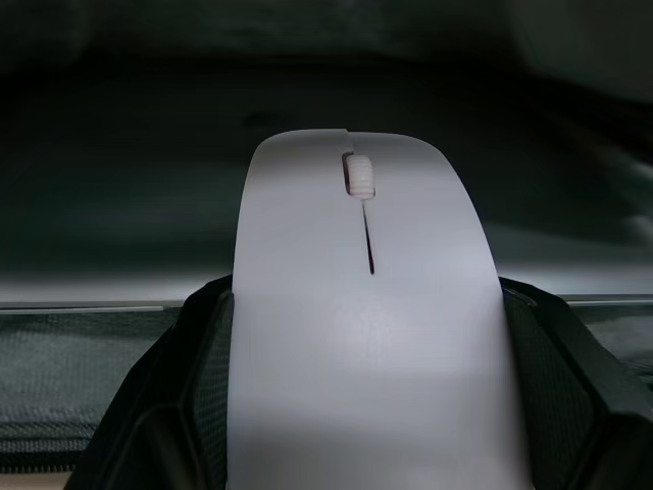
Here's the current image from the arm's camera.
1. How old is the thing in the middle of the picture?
Can't tell from the photo.
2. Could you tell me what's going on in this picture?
A white computer mouse with a scroll wheel sits between two black gripper fingers, with dark grey-green fabric, a zip and a smooth flat surface behind it.
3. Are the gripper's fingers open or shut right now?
They are apart, with the white mouse between them.
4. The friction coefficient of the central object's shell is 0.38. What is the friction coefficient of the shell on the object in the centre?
Its friction coefficient is 0.38.
5. What distance is the flat white mouse at 363,338 from the camera at? Round it. Reply in plain English.
About 8 cm from the camera.
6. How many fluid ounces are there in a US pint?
16 fluid ounces
